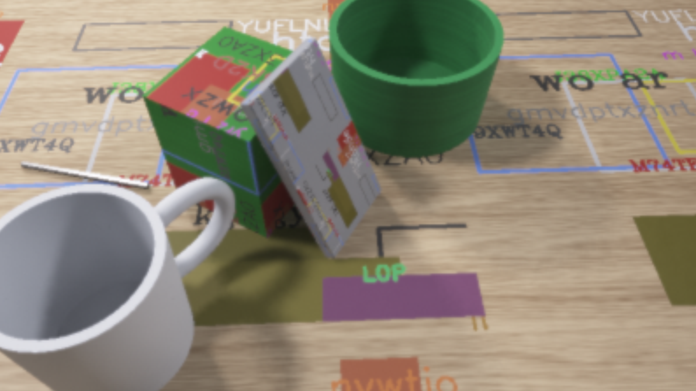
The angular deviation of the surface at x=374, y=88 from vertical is 2°.
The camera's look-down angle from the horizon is 51°.
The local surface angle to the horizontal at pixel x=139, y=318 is 89°.
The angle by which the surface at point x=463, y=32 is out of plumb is 3°.
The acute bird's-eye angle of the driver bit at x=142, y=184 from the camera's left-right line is 12°.
